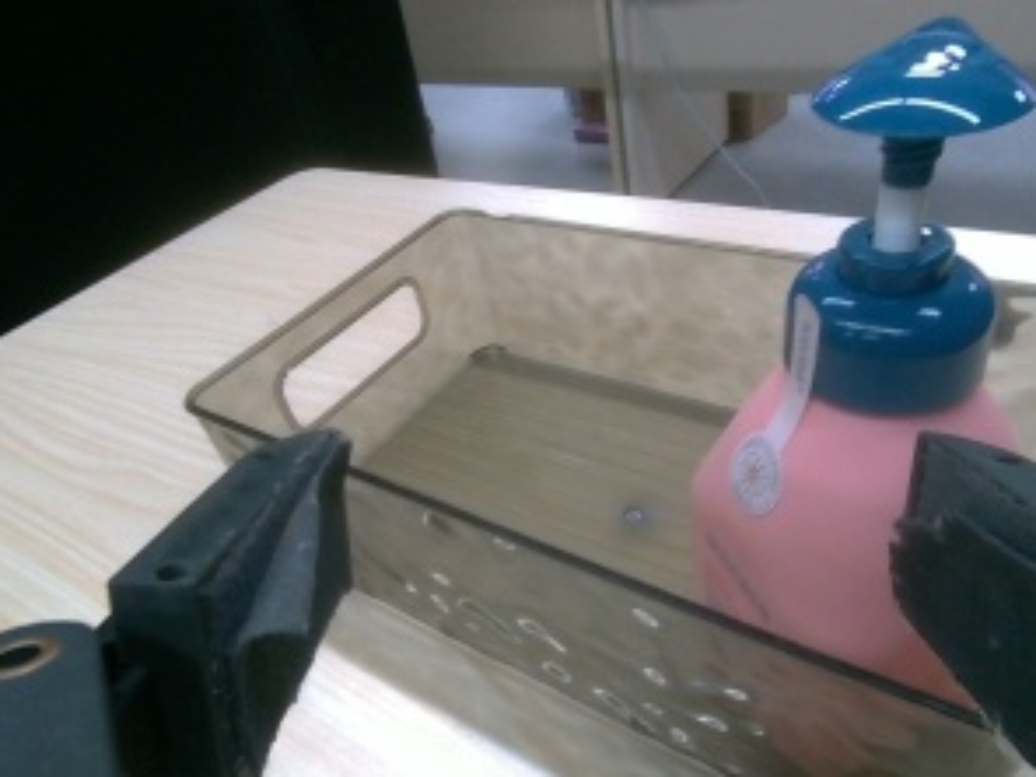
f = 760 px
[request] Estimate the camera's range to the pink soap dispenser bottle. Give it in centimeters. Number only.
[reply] 15.4
